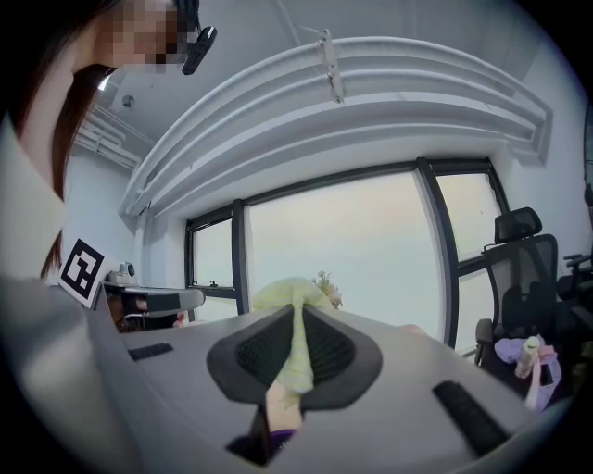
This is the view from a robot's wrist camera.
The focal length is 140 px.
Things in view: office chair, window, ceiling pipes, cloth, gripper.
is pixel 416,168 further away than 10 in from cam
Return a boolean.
true
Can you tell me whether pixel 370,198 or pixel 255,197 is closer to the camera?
pixel 370,198
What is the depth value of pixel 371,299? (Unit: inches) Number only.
35.5
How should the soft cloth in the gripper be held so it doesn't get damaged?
Gently, without pulling hard.
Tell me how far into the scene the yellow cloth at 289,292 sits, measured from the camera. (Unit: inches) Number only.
4.6
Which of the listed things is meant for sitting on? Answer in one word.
Chair
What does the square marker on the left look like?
It has a blocky black-and-white pattern, with a white shape on a black square and a white border.
